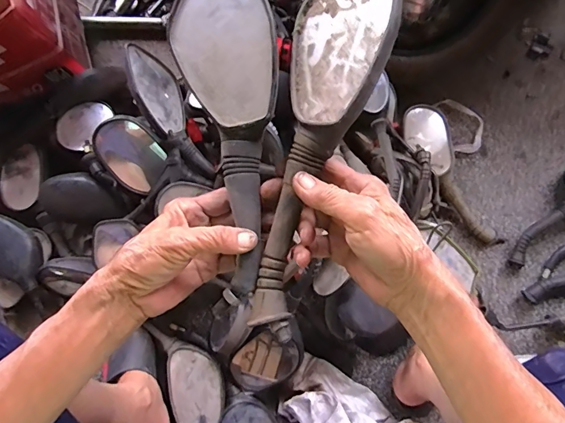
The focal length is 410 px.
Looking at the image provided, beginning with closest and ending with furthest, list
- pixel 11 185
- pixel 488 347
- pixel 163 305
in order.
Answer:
pixel 488 347
pixel 163 305
pixel 11 185

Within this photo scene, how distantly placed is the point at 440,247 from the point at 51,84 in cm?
78.8

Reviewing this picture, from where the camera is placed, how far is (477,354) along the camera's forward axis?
261 mm

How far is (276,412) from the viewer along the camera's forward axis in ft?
2.293

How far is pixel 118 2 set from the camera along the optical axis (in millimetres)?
863

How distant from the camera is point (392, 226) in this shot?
27.9 cm

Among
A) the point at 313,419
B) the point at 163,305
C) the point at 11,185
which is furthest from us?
the point at 11,185

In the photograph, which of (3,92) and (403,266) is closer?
(403,266)

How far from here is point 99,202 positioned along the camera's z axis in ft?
2.327

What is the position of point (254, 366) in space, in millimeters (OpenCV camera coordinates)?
(-64, 346, 925)

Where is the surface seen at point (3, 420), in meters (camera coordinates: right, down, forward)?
(-0.193, 0.145, 0.285)

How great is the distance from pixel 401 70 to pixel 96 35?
624mm

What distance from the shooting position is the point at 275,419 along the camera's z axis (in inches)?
27.84

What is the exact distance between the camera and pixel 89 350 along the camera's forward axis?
30.8 cm

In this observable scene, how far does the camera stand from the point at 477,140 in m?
0.798

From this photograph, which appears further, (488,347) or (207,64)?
(207,64)

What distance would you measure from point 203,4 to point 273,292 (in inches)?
9.21

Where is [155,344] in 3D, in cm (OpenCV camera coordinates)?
(-22.5, 23.5, 73.0)

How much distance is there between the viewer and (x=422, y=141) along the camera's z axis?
0.747 m

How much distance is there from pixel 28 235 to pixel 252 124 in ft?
1.900

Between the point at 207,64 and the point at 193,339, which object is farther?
the point at 193,339

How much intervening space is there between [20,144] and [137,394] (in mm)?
527

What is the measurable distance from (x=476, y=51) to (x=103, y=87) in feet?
2.279
